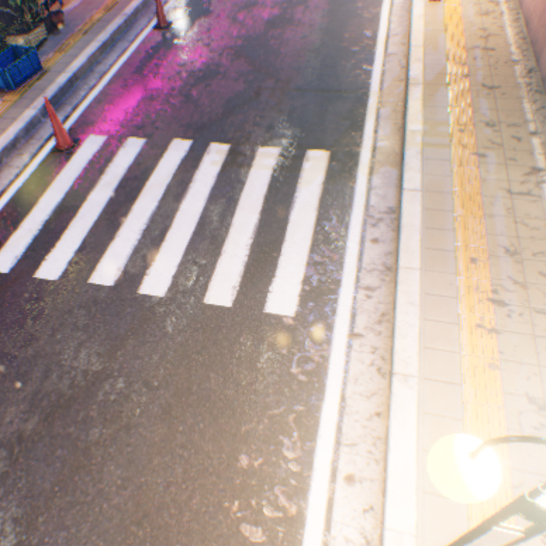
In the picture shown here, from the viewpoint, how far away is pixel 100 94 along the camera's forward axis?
8618 mm

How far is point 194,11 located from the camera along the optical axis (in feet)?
36.5

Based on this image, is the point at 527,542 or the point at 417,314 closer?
the point at 527,542

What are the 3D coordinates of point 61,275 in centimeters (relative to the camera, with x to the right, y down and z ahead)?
(-271, 4, 551)

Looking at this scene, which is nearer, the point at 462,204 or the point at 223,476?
the point at 223,476

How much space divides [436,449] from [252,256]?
13.0 ft

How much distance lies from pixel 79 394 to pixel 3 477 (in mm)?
991

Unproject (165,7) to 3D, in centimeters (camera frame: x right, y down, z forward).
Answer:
(-272, -650, 1142)

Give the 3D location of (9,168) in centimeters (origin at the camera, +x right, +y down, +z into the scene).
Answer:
(-432, -169, 708)

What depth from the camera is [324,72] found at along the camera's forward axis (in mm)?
8811

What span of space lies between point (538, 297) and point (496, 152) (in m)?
2.55

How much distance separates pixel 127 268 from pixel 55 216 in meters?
1.65

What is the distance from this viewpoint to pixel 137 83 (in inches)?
349

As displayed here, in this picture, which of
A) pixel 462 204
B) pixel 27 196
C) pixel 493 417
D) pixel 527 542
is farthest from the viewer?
pixel 27 196

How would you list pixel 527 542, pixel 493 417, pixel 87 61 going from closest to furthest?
pixel 527 542
pixel 493 417
pixel 87 61

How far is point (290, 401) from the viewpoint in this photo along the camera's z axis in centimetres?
435

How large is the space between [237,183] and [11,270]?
3.31m

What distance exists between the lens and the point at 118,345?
480 centimetres

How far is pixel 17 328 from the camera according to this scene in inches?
195

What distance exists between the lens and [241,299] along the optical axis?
205 inches

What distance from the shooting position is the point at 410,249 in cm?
540

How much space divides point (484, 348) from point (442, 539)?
1842mm

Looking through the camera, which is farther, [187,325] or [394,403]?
[187,325]
